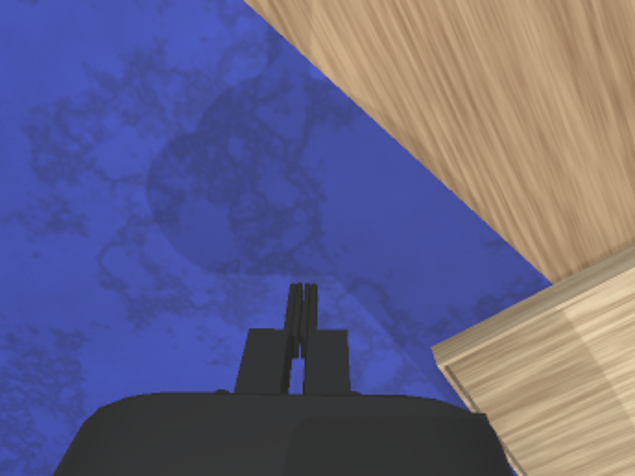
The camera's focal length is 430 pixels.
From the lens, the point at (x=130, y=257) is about 20.9 cm away.
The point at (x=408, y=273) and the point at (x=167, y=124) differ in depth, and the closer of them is the point at (x=167, y=124).
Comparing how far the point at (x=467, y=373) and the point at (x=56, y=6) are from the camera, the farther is the point at (x=467, y=373).
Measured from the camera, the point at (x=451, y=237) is 19.9 cm away.
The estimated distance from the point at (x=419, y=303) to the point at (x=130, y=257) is 14.4 cm.
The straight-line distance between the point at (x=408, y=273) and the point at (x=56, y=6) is 18.8 cm.
